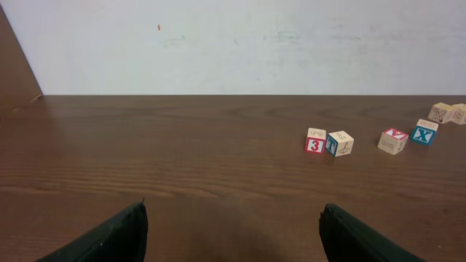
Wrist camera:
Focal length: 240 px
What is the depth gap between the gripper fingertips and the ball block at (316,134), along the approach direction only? Counting only the direction the gripper points, the ball block at (316,134) is ahead of the jaw tips by 27.7 cm.
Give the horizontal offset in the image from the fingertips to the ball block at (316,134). Centering the tool tip on the ball block at (316,134) calls for a sideways translation of 13.5 cm right.
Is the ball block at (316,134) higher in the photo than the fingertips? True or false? True.
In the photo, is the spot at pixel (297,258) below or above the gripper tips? In the photo, the spot at pixel (297,258) is below the gripper tips.
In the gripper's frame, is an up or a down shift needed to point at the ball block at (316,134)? In the gripper frame, pointing straight at the ball block at (316,134) requires the gripper to move down.
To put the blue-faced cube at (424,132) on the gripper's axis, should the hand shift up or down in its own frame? In the gripper frame, the vertical direction toward the blue-faced cube at (424,132) is down.
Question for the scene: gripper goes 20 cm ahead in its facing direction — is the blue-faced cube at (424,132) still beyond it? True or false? true
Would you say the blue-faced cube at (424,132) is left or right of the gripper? Measured against the claw, the blue-faced cube at (424,132) lies right.
